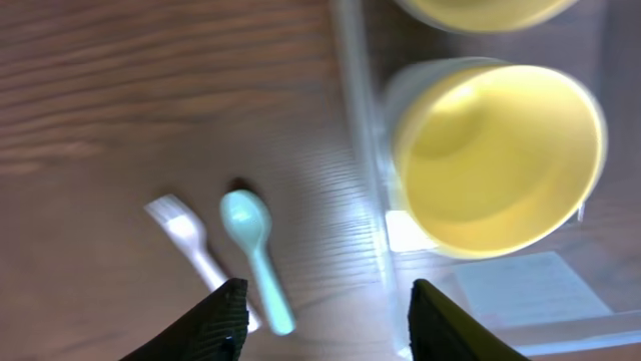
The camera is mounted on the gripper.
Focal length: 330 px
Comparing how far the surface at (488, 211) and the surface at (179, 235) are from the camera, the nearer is the surface at (488, 211).
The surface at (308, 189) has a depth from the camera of 10.5 inches.
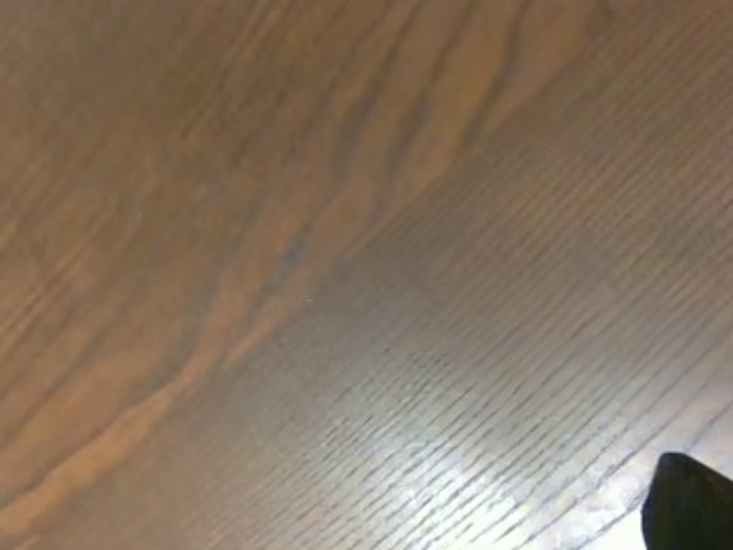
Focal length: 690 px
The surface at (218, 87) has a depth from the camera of 11.2 inches.
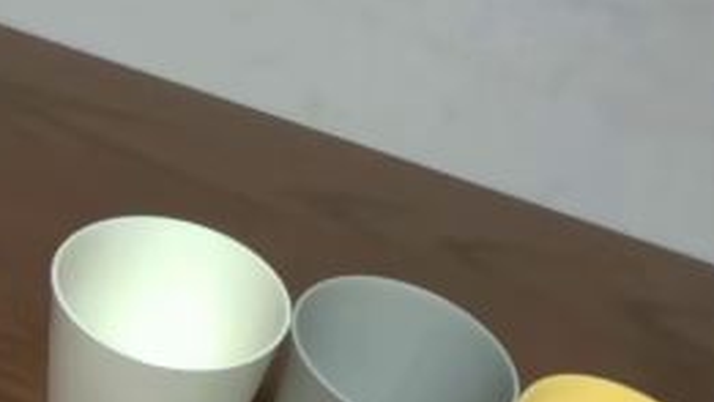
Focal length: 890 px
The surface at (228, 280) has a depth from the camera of 12.1 inches.
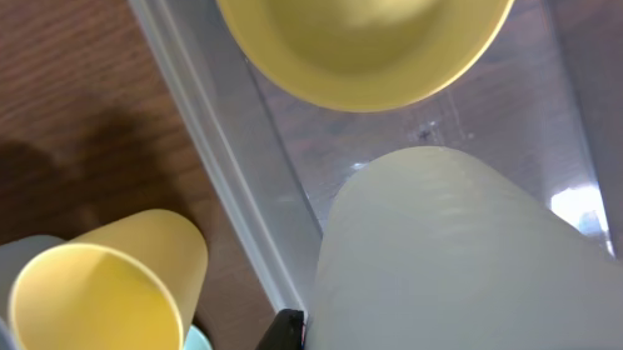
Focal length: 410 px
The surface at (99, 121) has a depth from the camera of 9.2 inches.
